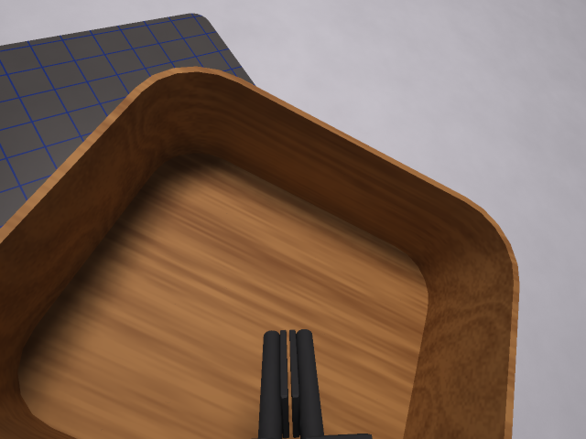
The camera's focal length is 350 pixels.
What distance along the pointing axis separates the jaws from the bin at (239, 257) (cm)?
approx. 10.7 centimeters
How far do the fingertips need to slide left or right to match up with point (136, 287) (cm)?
left 8.8 centimeters
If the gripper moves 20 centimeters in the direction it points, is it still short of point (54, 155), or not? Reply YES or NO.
NO
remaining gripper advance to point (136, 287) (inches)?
approx. 3.2 inches
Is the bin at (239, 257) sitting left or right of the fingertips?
left
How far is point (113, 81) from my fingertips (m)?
approx. 0.248 meters
